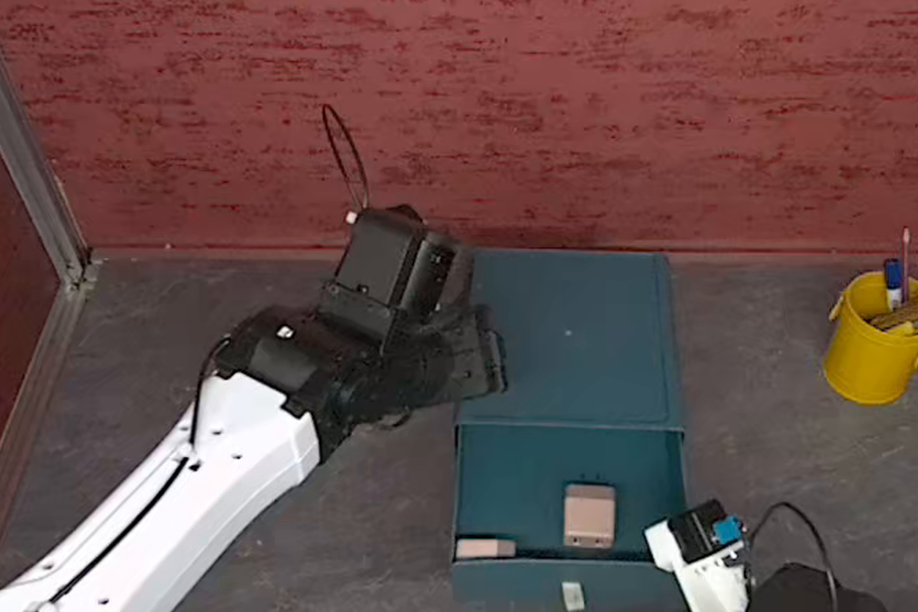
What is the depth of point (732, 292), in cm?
120.7
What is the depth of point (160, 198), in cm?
120.7
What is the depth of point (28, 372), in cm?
118.0
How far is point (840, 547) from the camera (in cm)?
99.3
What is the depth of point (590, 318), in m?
0.878
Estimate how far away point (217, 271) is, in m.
1.222
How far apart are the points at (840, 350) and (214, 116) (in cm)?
73.5
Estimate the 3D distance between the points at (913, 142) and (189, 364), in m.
0.863
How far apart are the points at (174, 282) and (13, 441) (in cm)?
25.5
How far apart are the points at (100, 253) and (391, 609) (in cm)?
62.1
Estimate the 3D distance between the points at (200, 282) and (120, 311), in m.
0.098
